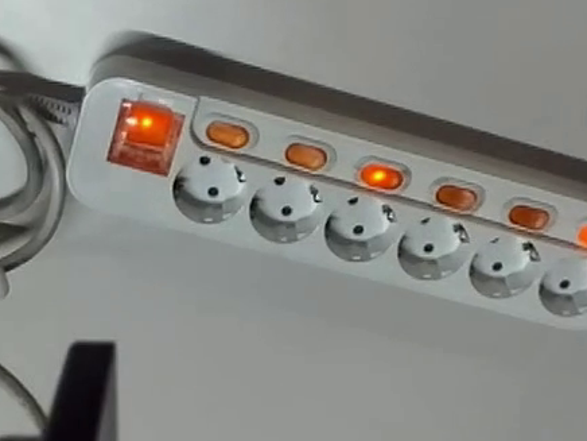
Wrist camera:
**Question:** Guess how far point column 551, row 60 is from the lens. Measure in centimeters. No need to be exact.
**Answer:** 54cm.

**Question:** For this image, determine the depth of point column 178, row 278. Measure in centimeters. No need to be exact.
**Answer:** 58cm.

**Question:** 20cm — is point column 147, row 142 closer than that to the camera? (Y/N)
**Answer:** N.

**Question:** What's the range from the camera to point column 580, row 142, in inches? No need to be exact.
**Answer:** 22in.

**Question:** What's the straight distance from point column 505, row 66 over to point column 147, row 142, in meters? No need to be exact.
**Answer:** 0.19m.

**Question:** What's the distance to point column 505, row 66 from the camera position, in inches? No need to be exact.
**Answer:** 21in.

